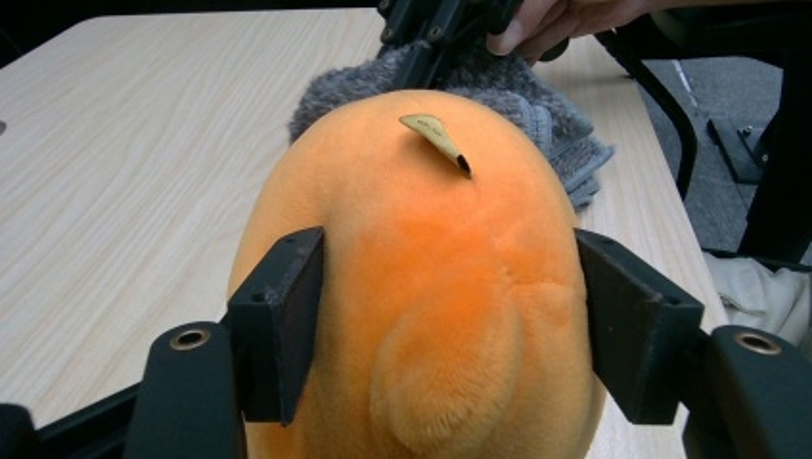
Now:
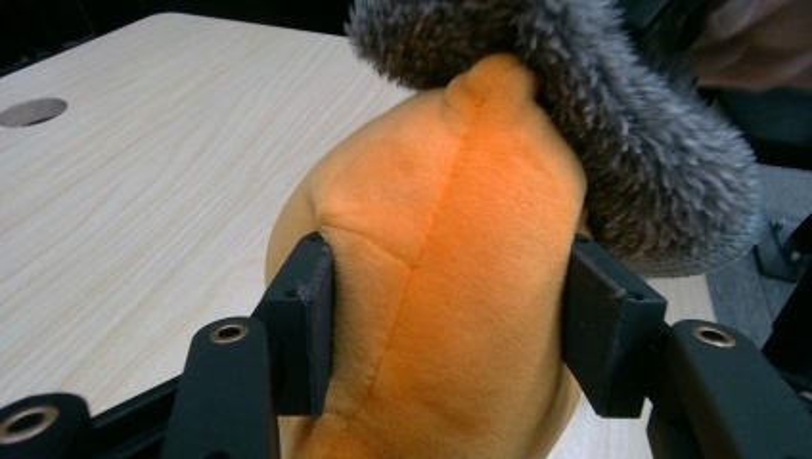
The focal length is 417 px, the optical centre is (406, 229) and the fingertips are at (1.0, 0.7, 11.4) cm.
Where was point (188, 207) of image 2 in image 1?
[151, 198]
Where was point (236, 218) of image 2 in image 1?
[202, 199]
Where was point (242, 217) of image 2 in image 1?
[207, 196]
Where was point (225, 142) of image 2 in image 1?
[177, 130]
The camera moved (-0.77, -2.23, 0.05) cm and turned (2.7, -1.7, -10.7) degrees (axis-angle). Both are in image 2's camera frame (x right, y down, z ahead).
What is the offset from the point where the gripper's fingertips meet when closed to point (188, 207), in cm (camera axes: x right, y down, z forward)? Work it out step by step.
In image 1: (151, 198)
Lens distortion: small
Without the rotation = (151, 198) rotated by (-2.7, 1.7, 10.7) degrees = (177, 173)
Parallax in y = 173 − 207 = -34 px
Pixels from centre = 173 − 229 = -56 px
Depth = (focal length × move down − pixels from centre × move ahead) / parallax = (417 × (-2.23) − (-56) × 0.05) / (-34) = (-929.91 − (-2.8)) / (-34) = -927.11 / (-34) = 27.3 cm
Right of the camera = (x − centre x) × depth / focal length = (188 − 406) × 27.3 / 417 = -14.3 cm
Down from the camera = (y − centre y) × depth / focal length = (207 − 229) × 27.3 / 417 = -1.4 cm
From the fingertips = (right, down, depth) − fingertips = (-14.3, -1.4, 27.3) − (1.0, 0.7, 11.4) = (-15.3, -2.1, 15.9) cm
Between the fingers? no
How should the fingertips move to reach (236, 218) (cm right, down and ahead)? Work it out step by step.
In image 1: (202, 199)
Lens distortion: small
Without the rotation = (202, 199) rotated by (-2.7, 1.7, 10.7) degrees = (225, 183)
Parallax in y = 183 − 218 = -35 px
Pixels from centre = 183 − 229 = -46 px
Depth = (focal length × move down − pixels from centre × move ahead) / parallax = (417 × (-2.23) − (-46) × 0.05) / (-35) = (-929.91 − (-2.3)) / (-35) = -927.61 / (-35) = 26.5 cm
Right of the camera = (x − centre x) × depth / focal length = (236 − 406) × 26.5 / 417 = -10.8 cm
Down from the camera = (y − centre y) × depth / focal length = (218 − 229) × 26.5 / 417 = -0.7 cm
From the fingertips = (right, down, depth) − fingertips = (-10.8, -0.7, 26.5) − (1.0, 0.7, 11.4) = (-11.8, -1.4, 15.1) cm
Between the fingers? no
